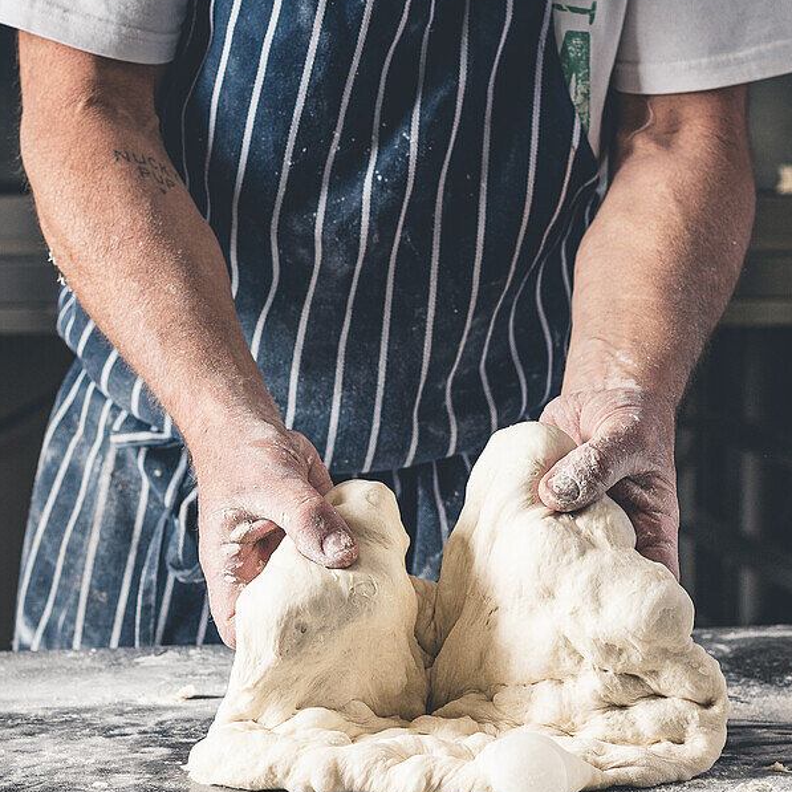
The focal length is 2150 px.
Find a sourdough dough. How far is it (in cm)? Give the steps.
Pixel: (472, 656)
Edges: (232, 681), (687, 633)
Apparent size = sqrt((687 - 232)^2 + (681 - 633)^2) = 458 px
Actual size ≈ 31.0 cm
Distance = focal length * actual size / apparent size = 2150 * 31.0 / 458 = 145.5 cm
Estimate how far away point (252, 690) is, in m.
1.434
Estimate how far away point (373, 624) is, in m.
1.448
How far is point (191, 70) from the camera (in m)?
1.753
